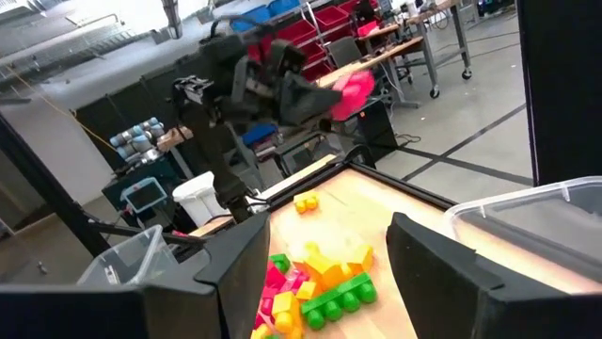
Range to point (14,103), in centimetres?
416

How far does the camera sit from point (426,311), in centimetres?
8

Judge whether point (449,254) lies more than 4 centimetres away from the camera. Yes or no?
yes

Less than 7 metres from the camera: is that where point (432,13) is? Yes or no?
yes

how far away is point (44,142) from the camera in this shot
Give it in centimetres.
434

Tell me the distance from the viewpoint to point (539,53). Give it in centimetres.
127

